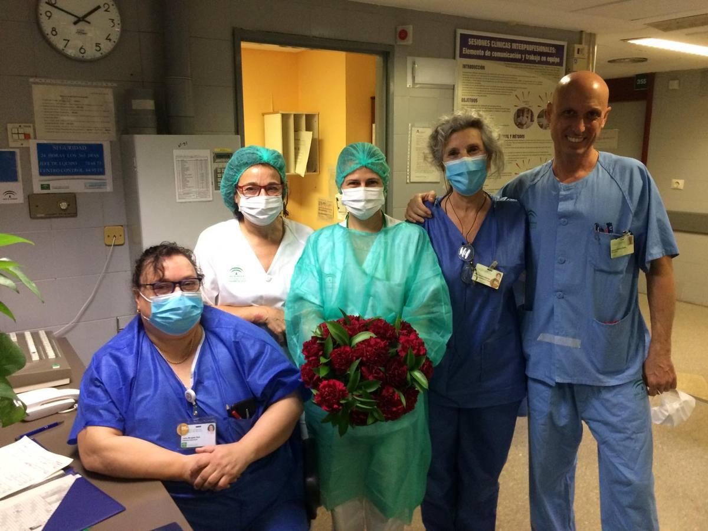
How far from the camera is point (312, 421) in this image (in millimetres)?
1745

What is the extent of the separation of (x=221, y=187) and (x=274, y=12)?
144 centimetres

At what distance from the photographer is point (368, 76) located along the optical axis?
485cm

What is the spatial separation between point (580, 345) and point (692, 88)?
537 centimetres

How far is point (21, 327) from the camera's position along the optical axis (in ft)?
8.57

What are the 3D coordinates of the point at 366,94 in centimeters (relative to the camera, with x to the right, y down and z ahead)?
(11, -152, 489)

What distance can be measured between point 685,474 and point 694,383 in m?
1.29

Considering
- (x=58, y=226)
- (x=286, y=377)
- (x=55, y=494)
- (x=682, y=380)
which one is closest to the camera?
(x=55, y=494)

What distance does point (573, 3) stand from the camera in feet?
10.4

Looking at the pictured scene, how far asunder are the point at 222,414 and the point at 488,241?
3.33 feet

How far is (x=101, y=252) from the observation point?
9.01ft

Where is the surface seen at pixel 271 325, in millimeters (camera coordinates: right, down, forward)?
(-285, 206, 1894)

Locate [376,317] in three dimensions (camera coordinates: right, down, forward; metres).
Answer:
(0.07, 0.15, 1.59)

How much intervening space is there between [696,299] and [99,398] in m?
6.29

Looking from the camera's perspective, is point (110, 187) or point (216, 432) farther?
point (110, 187)

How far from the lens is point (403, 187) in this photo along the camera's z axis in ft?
11.9

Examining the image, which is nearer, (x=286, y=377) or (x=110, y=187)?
(x=286, y=377)

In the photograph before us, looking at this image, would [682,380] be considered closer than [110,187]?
No

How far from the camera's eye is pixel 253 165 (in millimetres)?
1985

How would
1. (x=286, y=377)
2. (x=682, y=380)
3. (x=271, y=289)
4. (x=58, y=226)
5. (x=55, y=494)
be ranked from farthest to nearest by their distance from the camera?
(x=682, y=380) → (x=58, y=226) → (x=271, y=289) → (x=286, y=377) → (x=55, y=494)

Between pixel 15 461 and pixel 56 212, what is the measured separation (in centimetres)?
141

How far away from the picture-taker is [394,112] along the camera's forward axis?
3490mm

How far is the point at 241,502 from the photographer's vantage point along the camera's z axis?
1.59 meters
